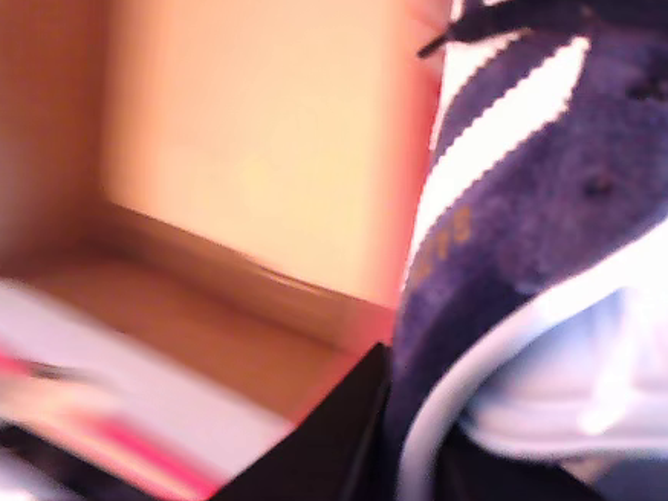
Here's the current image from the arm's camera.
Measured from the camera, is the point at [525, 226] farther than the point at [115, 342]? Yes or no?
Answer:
no
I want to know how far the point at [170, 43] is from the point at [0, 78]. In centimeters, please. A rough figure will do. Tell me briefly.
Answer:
It's about 7 cm.
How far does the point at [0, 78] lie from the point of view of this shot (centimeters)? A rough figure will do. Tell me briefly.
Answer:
Around 31 cm.
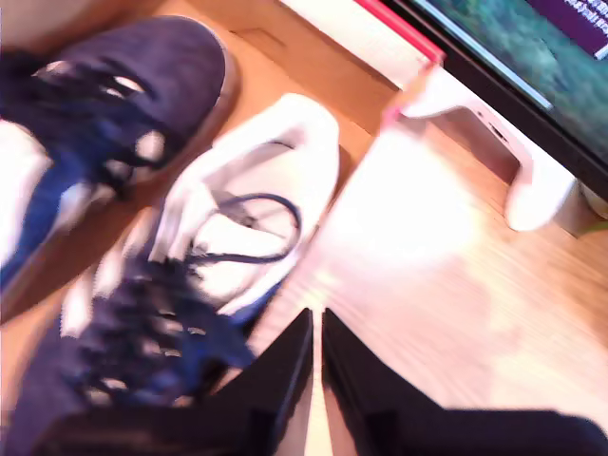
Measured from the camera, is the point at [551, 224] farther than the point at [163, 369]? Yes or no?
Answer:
yes
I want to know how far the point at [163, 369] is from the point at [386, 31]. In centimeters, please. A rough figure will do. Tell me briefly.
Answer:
It's about 21 cm.
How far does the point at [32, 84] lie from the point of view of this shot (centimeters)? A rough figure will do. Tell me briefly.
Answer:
Around 22 cm.
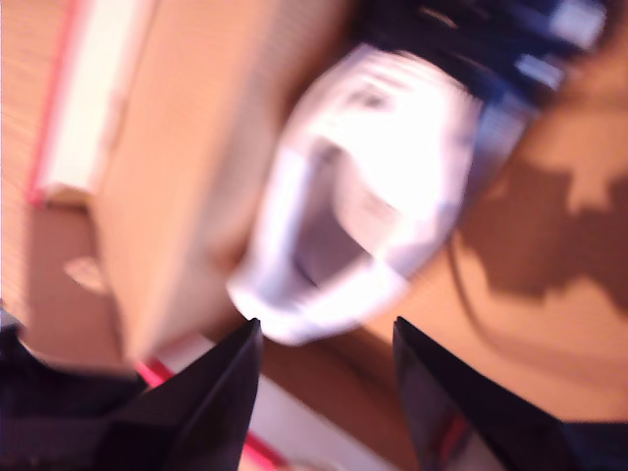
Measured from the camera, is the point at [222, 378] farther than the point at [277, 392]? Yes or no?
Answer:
no
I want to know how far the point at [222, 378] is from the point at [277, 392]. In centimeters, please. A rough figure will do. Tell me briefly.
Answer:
It's about 15 cm.
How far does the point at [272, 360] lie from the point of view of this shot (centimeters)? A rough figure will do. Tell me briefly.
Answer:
Around 25 cm.
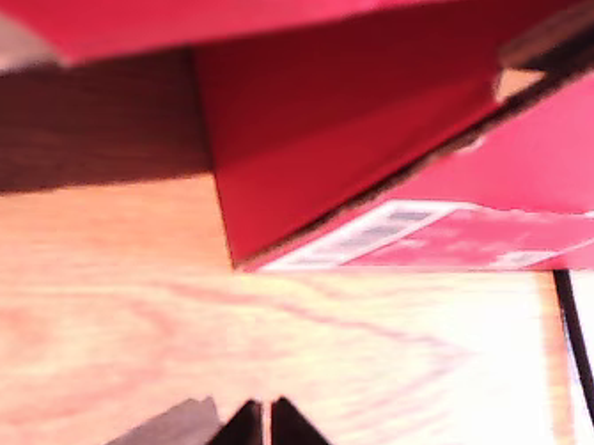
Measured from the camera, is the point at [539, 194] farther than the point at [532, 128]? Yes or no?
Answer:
yes
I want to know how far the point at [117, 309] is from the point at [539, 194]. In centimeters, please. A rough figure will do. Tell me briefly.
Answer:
It's about 8 cm.
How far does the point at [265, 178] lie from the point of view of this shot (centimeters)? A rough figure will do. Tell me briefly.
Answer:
Around 16 cm.
